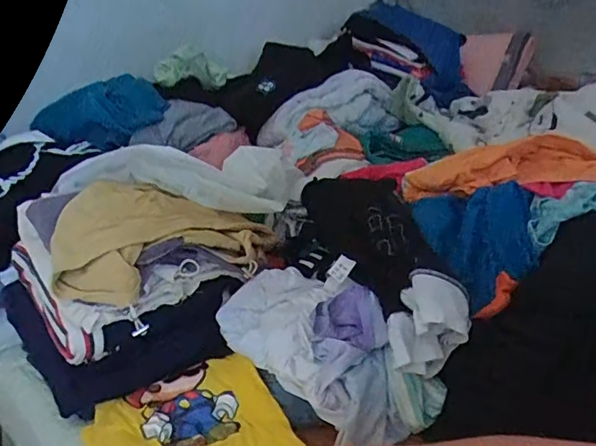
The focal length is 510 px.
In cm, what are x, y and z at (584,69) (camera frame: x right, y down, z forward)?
(112.4, -60.2, 201.4)

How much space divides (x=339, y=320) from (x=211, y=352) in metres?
0.182

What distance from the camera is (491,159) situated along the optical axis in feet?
2.693

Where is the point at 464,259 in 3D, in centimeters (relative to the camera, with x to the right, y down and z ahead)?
(23.1, 5.0, 71.3)

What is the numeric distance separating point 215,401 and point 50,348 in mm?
217

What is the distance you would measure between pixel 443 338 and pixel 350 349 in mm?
113

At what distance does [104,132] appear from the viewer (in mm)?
1175

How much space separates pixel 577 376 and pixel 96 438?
1.840 feet

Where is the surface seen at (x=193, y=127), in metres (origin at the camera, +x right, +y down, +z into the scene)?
(-0.252, -0.231, 1.243)

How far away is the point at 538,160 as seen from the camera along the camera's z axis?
83.3 centimetres

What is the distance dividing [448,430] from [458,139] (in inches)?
31.27

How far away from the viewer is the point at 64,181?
0.747 metres

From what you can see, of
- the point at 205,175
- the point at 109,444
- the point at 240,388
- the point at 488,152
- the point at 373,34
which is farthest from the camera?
the point at 373,34

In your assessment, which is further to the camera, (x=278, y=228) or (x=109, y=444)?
(x=278, y=228)

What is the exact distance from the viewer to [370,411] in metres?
0.586

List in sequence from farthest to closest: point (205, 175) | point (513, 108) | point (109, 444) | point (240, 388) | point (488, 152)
point (513, 108), point (488, 152), point (205, 175), point (240, 388), point (109, 444)

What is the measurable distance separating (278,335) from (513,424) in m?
0.299

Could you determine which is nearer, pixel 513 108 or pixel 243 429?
pixel 243 429

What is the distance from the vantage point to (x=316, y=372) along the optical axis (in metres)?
0.610

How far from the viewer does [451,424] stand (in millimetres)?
619

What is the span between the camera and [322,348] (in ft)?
2.019

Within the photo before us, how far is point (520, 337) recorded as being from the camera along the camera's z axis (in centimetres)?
62.2
